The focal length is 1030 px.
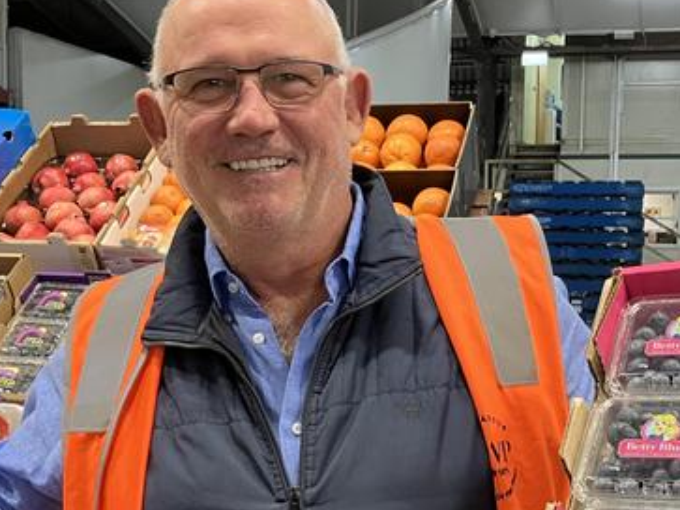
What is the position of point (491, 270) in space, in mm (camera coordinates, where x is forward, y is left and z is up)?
(1445, -211, -23)

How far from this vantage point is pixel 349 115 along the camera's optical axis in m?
1.56

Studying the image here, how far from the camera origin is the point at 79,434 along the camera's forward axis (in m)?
1.38

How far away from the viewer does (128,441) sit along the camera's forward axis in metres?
1.36

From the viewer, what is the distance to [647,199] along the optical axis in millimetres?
15887

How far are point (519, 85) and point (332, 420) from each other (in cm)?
1460

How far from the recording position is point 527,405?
1.35 m

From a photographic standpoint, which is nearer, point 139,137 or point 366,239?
point 366,239

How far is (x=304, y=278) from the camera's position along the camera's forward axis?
149 centimetres

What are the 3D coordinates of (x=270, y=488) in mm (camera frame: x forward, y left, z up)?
(1303, 89, -299)

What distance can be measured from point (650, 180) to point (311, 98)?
591 inches

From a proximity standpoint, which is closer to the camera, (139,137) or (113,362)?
(113,362)

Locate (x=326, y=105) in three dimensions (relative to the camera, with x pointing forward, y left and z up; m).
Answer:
(1.44, 0.02, 0.21)

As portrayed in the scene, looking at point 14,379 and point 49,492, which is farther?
point 14,379

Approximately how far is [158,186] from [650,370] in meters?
2.05

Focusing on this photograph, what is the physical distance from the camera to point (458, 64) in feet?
54.5

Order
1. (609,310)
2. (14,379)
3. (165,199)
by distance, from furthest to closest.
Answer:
(165,199)
(14,379)
(609,310)

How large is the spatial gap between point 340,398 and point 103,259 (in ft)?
5.16

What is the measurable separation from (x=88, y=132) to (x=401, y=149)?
995 mm

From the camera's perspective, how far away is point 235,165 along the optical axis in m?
1.41

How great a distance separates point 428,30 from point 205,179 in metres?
6.11

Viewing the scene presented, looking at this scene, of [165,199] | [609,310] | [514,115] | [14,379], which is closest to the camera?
[609,310]

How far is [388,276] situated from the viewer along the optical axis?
141cm
